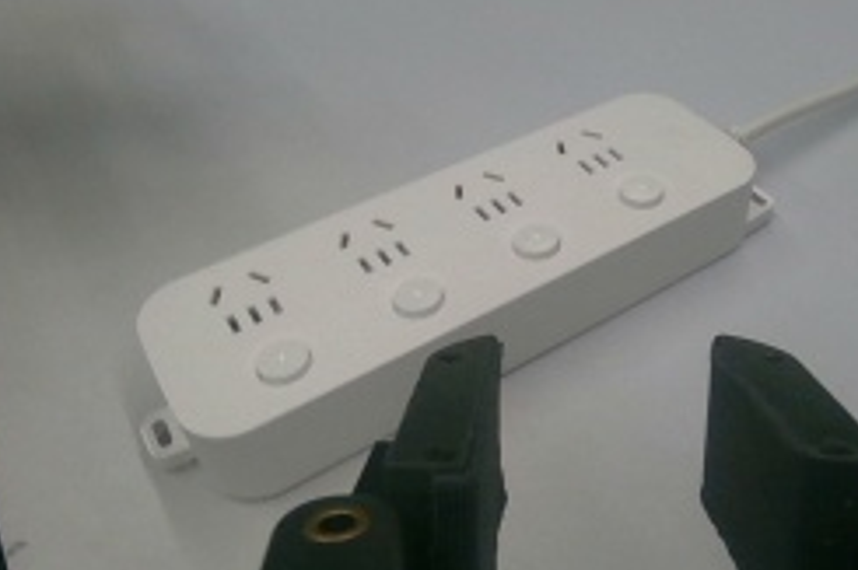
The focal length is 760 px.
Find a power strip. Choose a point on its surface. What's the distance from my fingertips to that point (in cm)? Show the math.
Where the fingertips would meet: pixel (584, 393), depth ~ 11.2 cm
Power strip: pixel (516, 246), depth ~ 23.7 cm
Ahead = object depth - fingertip depth = 23.7 - 11.2 = 12.5 cm
Right of the fingertips ~ -1.1 cm
Down from the fingertips ~ -3.8 cm
Total distance = sqrt(ahead**2 + right**2 + down**2) = sqrt(12.5**2 + (-1.1)**2 + (-3.8)**2) = 13.1 cm
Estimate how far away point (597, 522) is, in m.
0.212
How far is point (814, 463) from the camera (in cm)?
7.3
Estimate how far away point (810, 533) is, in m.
0.075
